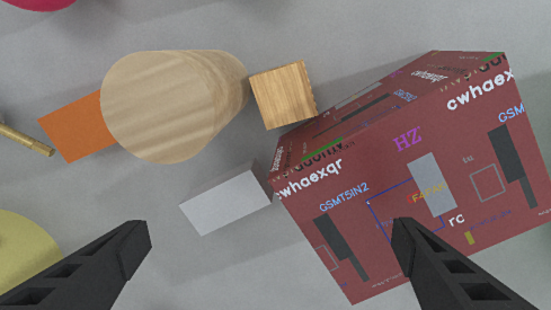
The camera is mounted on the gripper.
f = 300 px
> Which is farther out, the block near (228, 197) or the box near (415, 164)?
the block
> nearer the camera? pixel (179, 218) or pixel (525, 194)
pixel (525, 194)
> Compute the norm of the vector from the cylinder near (171, 100) to pixel (179, 218).
12.0cm
